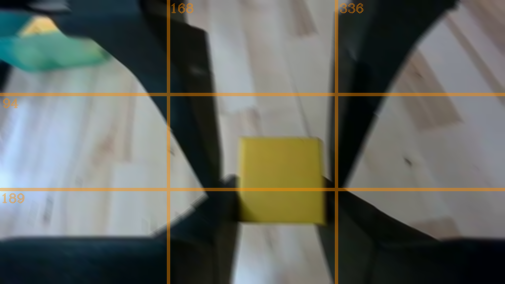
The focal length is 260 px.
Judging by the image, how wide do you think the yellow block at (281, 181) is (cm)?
3

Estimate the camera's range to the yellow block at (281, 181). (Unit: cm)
9

